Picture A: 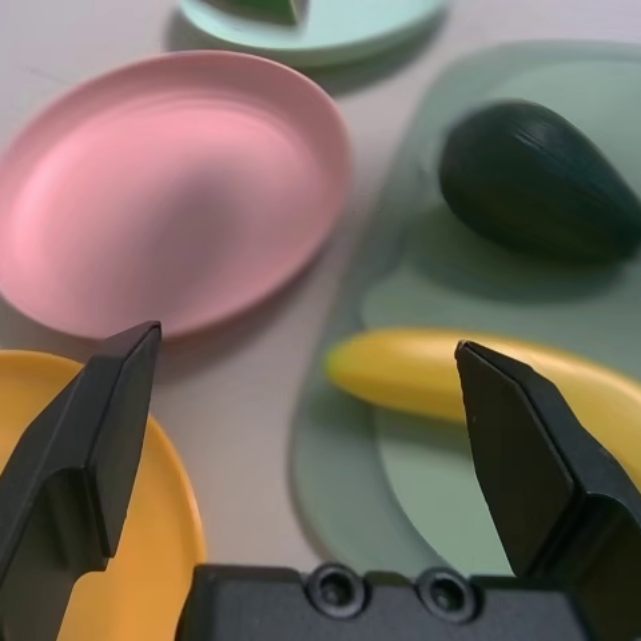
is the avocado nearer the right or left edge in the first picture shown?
right
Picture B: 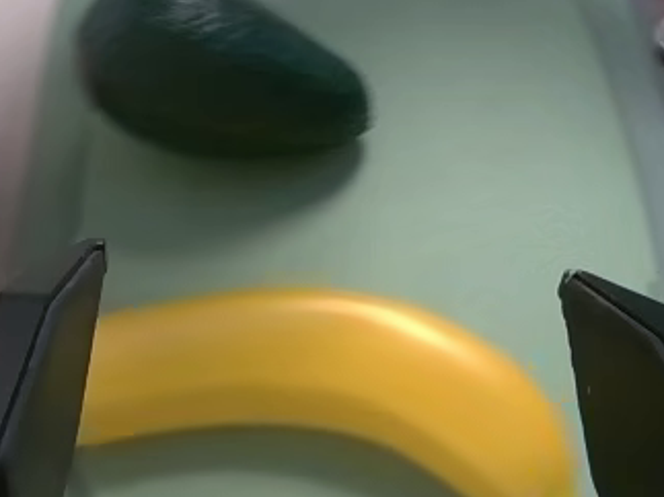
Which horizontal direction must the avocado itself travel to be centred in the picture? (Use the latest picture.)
right
